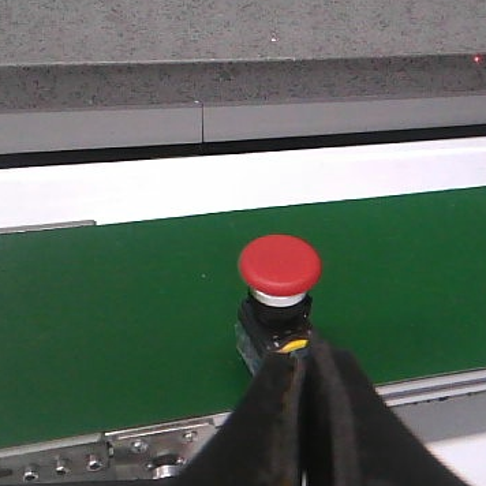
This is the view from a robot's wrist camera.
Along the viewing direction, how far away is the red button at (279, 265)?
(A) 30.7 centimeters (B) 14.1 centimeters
A
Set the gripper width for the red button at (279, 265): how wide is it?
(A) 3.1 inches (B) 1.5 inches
B
